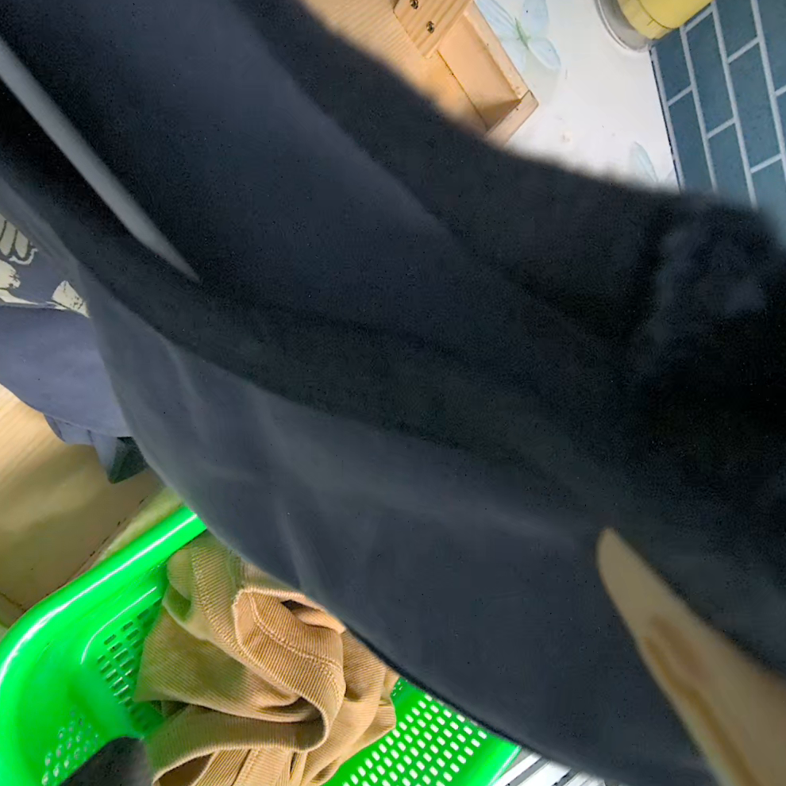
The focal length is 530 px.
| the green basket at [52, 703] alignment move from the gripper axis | left: 20 cm; down: 17 cm |
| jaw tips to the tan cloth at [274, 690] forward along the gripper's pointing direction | 16 cm |
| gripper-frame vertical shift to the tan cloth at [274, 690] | down: 18 cm |
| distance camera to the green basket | 30 cm |
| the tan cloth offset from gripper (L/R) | left: 8 cm |
